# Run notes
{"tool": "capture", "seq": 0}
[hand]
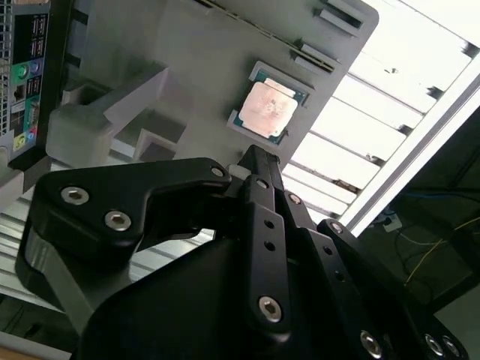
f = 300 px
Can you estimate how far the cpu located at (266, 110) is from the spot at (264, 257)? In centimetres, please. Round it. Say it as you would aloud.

Twenty centimetres.

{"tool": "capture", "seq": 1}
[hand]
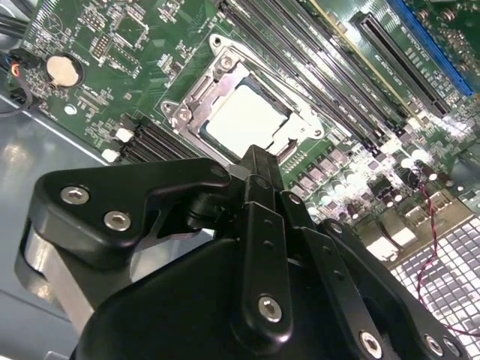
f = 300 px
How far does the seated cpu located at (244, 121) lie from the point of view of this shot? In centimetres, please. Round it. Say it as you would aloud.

Twenty-one centimetres.

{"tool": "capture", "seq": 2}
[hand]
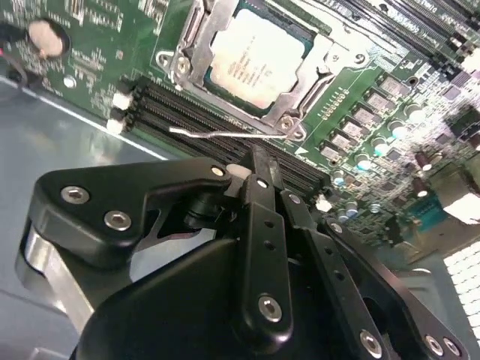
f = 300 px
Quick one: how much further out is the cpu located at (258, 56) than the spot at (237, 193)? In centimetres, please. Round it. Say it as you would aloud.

Four centimetres.

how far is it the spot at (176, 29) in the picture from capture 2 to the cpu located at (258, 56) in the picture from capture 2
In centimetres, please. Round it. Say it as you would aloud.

Five centimetres.

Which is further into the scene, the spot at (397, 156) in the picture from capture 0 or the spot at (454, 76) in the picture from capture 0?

The spot at (397, 156) in the picture from capture 0.

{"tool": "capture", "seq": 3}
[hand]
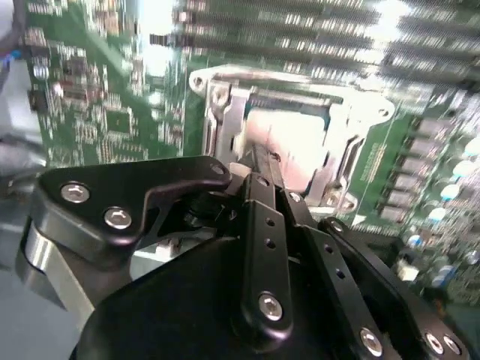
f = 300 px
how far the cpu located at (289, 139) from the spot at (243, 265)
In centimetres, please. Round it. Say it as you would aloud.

Nine centimetres.

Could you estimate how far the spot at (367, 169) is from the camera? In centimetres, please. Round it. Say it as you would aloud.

Sixteen centimetres.

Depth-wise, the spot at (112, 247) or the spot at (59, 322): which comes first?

The spot at (112, 247).

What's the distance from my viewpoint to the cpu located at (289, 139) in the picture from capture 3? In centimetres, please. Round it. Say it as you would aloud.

Fifteen centimetres.

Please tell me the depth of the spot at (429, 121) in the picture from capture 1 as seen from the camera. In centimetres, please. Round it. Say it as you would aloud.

Twenty-one centimetres.

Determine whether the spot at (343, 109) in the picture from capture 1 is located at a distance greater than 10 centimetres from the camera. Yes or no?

Yes.

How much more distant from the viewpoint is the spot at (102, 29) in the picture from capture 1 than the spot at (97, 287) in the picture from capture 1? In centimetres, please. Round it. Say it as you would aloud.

Twelve centimetres.

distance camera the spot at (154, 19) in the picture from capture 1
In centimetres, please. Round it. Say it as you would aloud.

Eighteen centimetres.

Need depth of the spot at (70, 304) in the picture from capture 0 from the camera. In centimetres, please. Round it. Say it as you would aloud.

Seven centimetres.

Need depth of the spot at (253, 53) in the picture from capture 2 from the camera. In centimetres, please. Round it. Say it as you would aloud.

Sixteen centimetres.

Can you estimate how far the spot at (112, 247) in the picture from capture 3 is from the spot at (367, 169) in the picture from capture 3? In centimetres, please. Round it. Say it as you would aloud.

Fourteen centimetres.

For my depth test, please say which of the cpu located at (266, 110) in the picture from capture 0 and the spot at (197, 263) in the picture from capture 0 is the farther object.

The cpu located at (266, 110) in the picture from capture 0.

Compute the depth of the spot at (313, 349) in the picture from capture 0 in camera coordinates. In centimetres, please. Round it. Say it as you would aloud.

Seven centimetres.

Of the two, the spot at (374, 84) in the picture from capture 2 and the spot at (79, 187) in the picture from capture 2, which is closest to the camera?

The spot at (79, 187) in the picture from capture 2.

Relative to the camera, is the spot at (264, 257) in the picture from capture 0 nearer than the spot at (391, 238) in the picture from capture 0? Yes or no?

Yes.

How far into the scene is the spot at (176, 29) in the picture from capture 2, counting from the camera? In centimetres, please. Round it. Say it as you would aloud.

Sixteen centimetres.

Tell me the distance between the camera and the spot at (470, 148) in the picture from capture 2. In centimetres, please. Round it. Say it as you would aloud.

Eighteen centimetres.

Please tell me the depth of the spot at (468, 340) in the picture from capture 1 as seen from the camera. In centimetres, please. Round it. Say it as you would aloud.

Eighteen centimetres.

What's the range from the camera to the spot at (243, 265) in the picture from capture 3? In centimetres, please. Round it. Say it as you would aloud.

Seven centimetres.

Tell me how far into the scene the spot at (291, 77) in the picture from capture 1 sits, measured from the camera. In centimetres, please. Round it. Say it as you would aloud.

Twenty centimetres.

